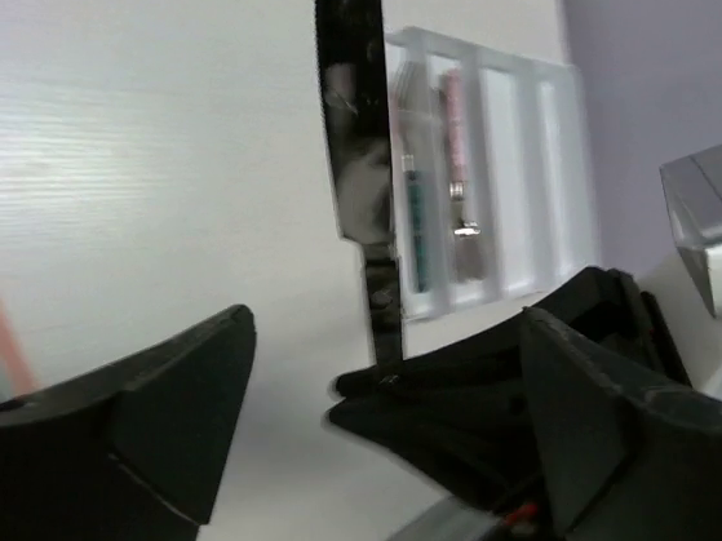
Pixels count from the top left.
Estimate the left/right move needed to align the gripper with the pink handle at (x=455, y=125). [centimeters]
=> 5.5 cm right
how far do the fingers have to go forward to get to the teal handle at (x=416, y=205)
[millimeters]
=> 263 mm
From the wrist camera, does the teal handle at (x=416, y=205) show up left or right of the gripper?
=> Right
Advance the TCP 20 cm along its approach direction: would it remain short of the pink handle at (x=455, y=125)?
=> Yes
